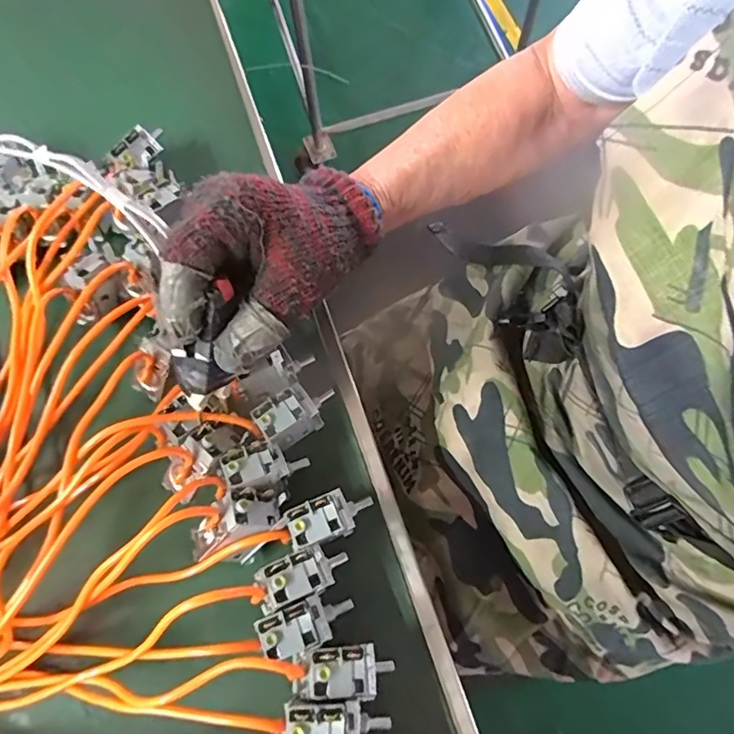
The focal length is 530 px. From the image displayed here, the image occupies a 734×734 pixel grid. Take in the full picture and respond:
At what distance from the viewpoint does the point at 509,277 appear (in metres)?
0.444

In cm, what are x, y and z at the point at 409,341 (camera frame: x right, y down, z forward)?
(3.9, -2.3, 48.1)

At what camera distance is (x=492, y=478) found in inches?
15.68

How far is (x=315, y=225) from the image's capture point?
298 millimetres

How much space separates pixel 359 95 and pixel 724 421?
1.542 metres

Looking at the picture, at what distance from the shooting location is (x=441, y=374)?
45.0 centimetres

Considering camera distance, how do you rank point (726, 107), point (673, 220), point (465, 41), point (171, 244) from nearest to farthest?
point (726, 107)
point (673, 220)
point (171, 244)
point (465, 41)

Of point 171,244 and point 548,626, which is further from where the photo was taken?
point 548,626

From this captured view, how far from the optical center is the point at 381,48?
1526mm

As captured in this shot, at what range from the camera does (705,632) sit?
0.379m

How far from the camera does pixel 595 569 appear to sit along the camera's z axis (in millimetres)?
371

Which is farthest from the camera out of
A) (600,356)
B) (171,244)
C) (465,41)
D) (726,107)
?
(465,41)

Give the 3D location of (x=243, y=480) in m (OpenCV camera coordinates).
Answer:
(-0.073, 0.067, 0.312)

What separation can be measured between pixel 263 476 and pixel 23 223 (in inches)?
9.91

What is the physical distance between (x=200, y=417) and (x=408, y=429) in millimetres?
188

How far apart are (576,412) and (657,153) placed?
196 mm

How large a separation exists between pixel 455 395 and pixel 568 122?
21.6cm

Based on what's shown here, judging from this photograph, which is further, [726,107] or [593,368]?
[593,368]

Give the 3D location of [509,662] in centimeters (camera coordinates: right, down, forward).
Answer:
(11.6, 24.1, 43.1)

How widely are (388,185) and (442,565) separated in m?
0.296

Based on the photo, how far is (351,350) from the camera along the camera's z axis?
51.7 centimetres

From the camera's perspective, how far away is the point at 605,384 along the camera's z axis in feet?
1.144

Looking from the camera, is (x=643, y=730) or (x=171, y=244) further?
(x=643, y=730)
